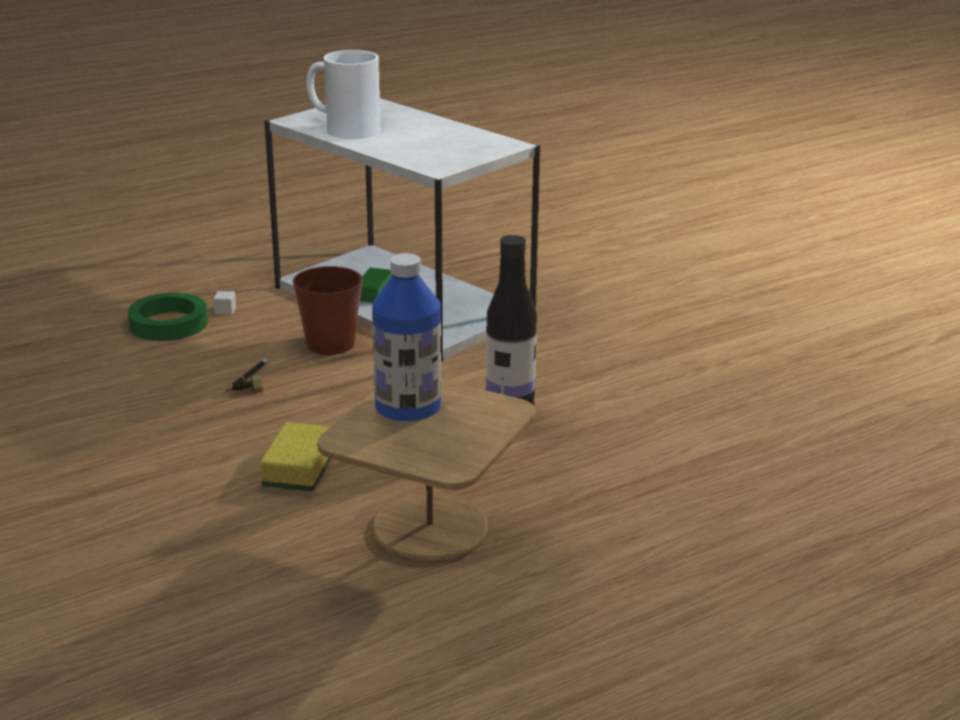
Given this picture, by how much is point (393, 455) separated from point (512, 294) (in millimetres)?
322

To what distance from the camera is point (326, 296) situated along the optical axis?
70.99 inches

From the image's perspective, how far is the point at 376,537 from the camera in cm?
146.7

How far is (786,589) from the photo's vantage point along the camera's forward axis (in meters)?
1.402

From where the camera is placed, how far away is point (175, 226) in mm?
2262

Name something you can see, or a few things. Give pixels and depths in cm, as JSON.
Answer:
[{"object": "bottle", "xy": [406, 344], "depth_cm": 139.9}, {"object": "cube", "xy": [224, 303], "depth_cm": 195.7}]

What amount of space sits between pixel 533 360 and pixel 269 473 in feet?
1.122

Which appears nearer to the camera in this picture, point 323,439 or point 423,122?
point 323,439

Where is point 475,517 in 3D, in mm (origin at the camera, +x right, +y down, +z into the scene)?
(-5, 169, 1500)

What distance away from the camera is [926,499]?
155.2cm

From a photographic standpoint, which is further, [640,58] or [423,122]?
[640,58]

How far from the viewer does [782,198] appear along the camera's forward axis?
239.4 cm

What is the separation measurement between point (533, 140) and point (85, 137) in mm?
854

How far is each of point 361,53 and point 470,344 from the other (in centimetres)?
41.8

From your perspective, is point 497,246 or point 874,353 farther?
point 497,246

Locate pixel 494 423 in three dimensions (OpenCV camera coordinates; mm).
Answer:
(15, 65, 1437)

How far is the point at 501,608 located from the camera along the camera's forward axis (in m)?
1.371

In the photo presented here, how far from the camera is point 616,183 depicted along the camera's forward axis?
245.6 centimetres
